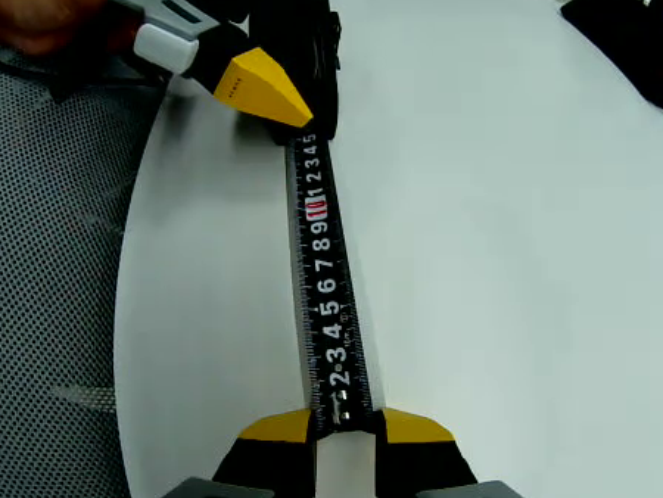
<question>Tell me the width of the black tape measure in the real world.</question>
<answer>0.024 meters</answer>
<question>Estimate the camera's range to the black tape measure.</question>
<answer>0.120 meters</answer>
